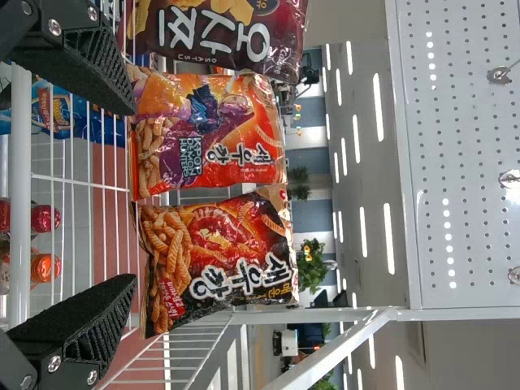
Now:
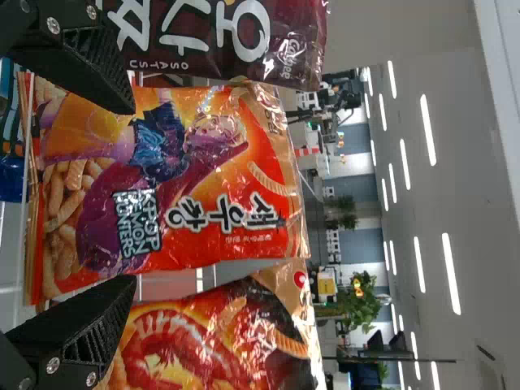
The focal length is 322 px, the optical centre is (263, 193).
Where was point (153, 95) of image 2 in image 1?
[196, 79]
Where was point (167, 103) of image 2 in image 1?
[206, 85]
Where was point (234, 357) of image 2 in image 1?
[248, 231]
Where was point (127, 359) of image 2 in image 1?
[191, 231]
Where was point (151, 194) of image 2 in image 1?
[199, 140]
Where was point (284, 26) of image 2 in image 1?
[278, 40]
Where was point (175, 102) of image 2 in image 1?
[210, 85]
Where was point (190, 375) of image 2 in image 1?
[225, 239]
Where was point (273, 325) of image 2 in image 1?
[268, 217]
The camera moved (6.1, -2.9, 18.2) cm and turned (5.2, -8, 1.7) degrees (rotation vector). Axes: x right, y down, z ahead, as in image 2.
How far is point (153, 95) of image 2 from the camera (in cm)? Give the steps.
In image 1: (196, 79)
Lens distortion: small
Without the rotation = (196, 79) rotated by (-5.2, 8, -1.7) degrees = (240, 114)
Parallax in x = 240 - 153 = 87 px
Pixels from centre = 240 - 263 = -23 px
Depth = (focal length × move right - pixels from centre × move ahead) / parallax = (322 × 6.1 - (-23) × 18.2) / 87 = (1964.2 - (-418.6)) / 87 = 2382.8 / 87 = 27.4 cm
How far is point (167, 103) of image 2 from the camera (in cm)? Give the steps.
In image 1: (206, 85)
Lens distortion: small
Without the rotation = (206, 85) rotated by (-5.2, 8, -1.7) degrees = (250, 119)
Parallax in x = 250 - 167 = 83 px
Pixels from centre = 250 - 263 = -13 px
Depth = (focal length × move right - pixels from centre × move ahead) / parallax = (322 × 6.1 - (-13) × 18.2) / 83 = (1964.2 - (-236.6)) / 83 = 2200.8 / 83 = 26.5 cm
